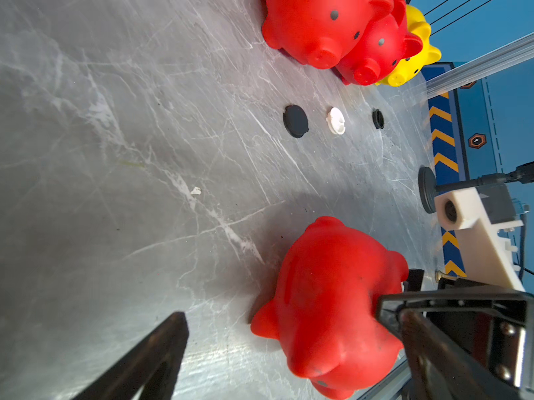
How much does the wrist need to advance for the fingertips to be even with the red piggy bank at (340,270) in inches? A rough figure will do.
~2 in
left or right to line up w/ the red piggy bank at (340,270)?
Right
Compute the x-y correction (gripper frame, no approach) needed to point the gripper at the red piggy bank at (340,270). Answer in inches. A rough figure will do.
Right: 1 in / down: 1 in
